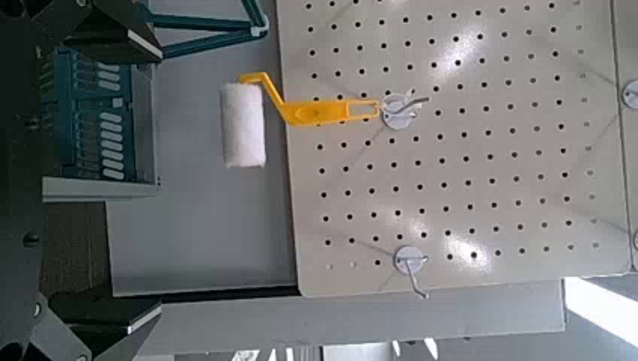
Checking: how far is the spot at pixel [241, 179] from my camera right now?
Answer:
about 426 mm
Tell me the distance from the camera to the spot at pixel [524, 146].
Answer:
about 384 mm
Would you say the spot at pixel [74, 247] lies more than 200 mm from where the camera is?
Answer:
yes
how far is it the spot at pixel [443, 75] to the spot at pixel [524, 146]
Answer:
about 128 mm
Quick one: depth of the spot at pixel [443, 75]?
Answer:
about 388 mm
